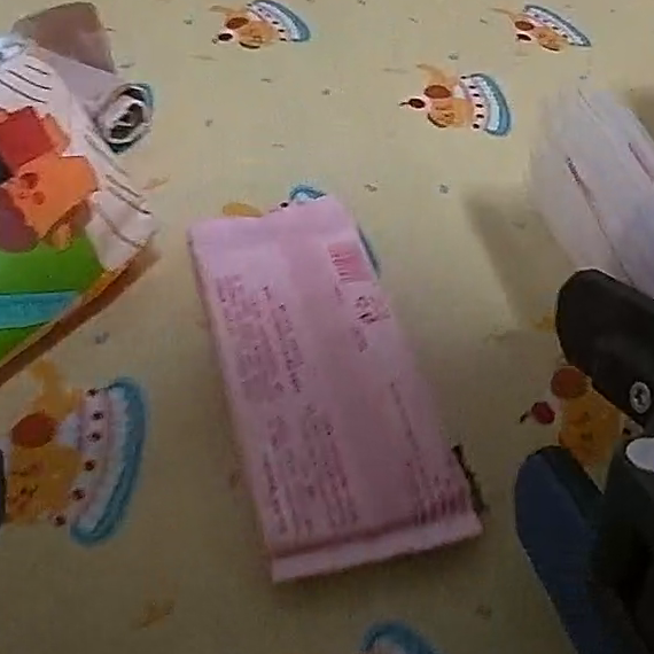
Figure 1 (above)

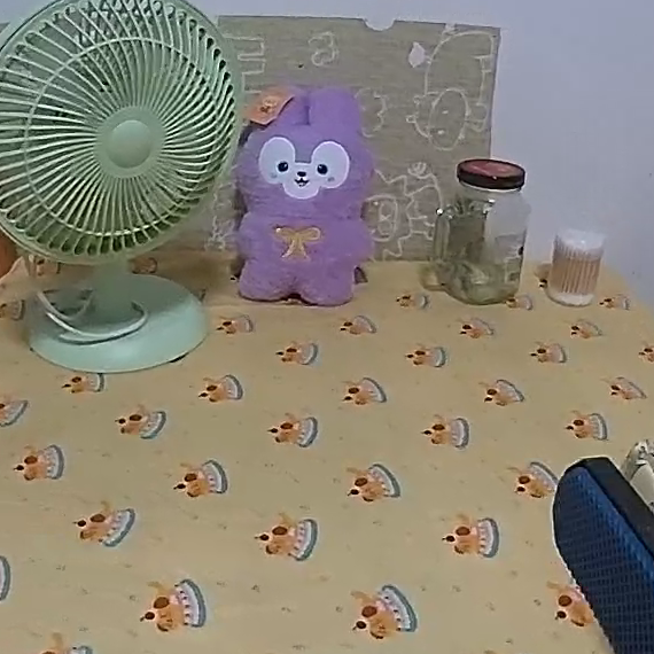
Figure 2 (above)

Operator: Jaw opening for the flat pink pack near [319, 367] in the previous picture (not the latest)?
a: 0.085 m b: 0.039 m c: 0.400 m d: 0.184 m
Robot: b
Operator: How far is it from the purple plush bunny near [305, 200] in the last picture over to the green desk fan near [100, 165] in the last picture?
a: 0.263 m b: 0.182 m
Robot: a
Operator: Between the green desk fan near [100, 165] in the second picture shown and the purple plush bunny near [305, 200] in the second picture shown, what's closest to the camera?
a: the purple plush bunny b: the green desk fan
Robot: b
